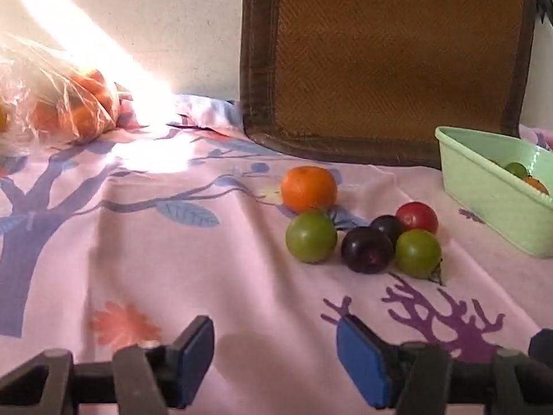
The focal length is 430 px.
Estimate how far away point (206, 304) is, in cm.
19.2
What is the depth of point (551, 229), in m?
0.27
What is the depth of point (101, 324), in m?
0.17
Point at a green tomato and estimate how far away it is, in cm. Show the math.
Position in the image: (310, 237)
Edge pixels: (293, 256), (330, 218)
Apparent size = sqrt((330 - 293)**2 + (256 - 218)**2) = 53 px
Real size ~ 2.9 cm
Depth = focal length * real size / apparent size = 430 * 2.9 / 53 = 23.5 cm
